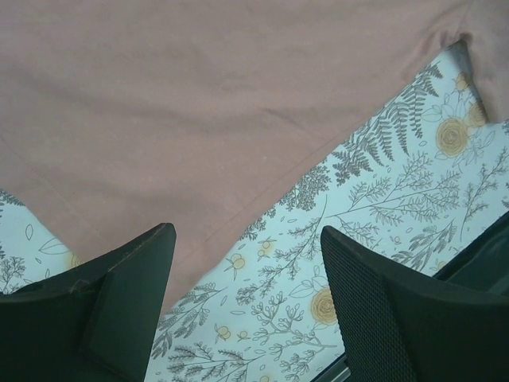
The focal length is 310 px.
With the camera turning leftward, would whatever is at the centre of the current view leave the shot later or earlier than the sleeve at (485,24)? later
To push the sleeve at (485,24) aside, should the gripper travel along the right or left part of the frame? right
